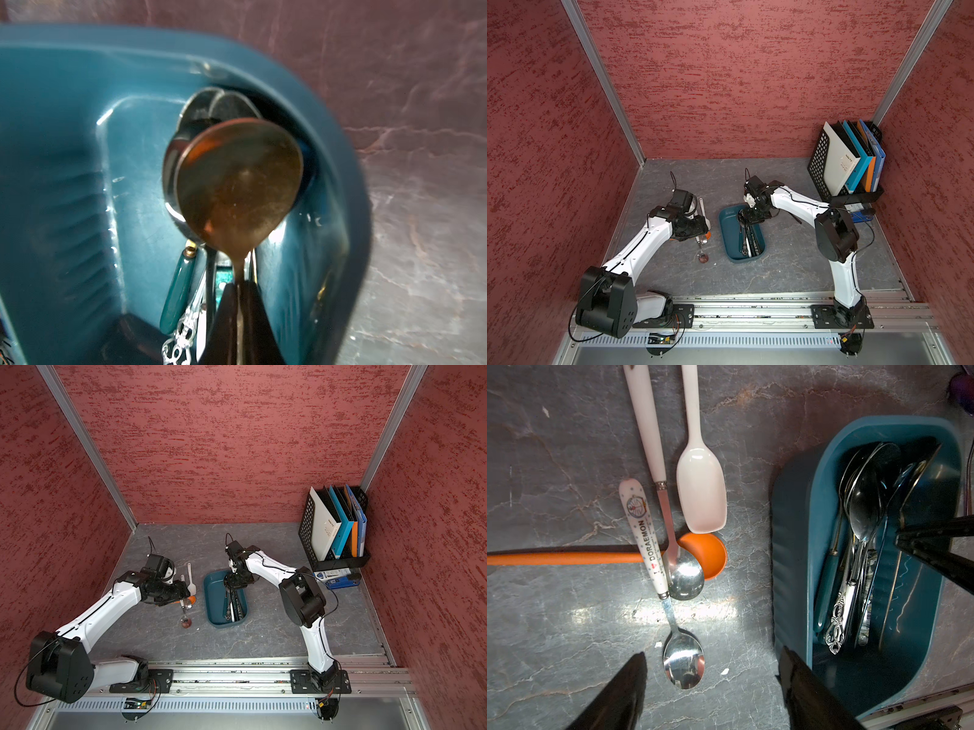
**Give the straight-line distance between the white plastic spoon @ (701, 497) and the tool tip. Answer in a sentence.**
It's 10.6 cm.

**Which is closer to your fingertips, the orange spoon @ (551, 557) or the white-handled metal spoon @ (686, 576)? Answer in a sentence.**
Closest is the white-handled metal spoon.

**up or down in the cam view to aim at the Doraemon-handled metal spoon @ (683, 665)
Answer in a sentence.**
The gripper should go down.

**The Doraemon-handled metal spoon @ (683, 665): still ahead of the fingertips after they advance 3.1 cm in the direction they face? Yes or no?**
yes

